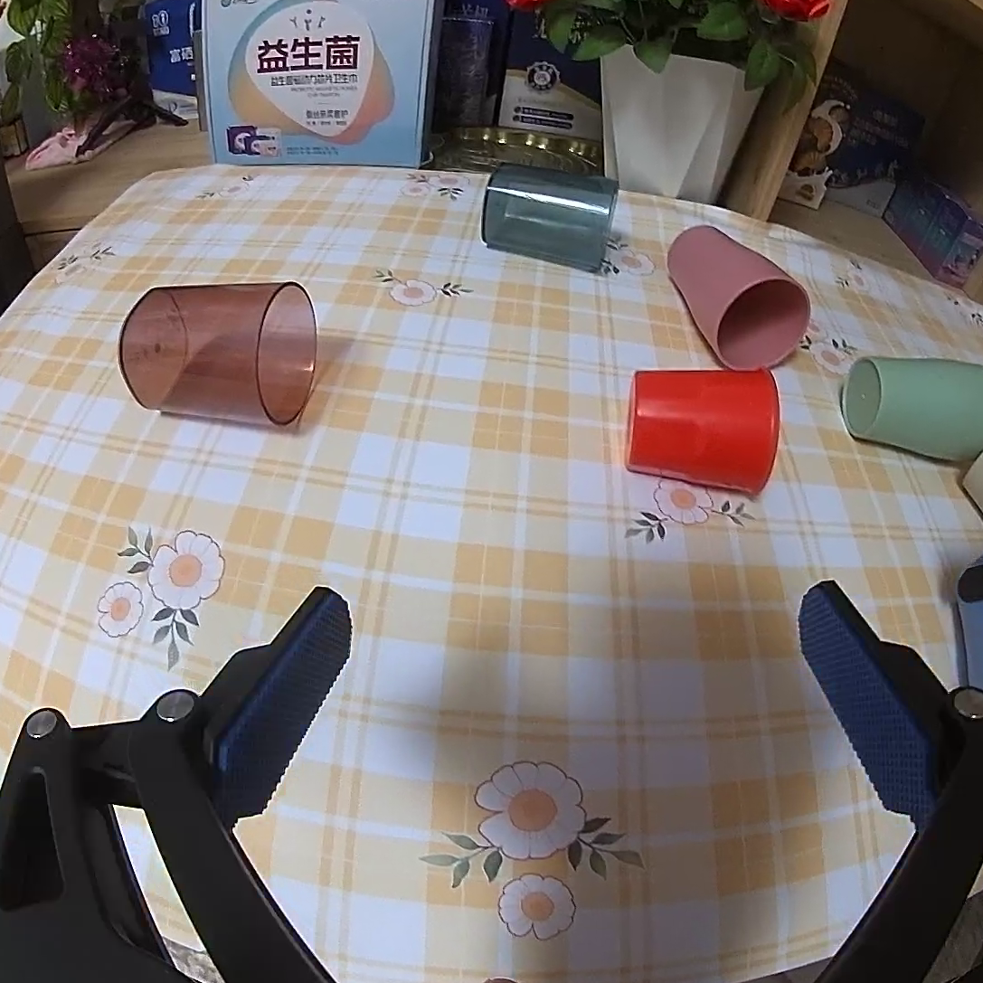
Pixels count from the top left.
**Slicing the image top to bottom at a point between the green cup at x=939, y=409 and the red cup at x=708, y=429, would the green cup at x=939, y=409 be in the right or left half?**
Right.

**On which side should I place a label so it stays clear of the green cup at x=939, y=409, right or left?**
Left.

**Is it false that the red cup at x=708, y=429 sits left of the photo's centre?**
Yes.

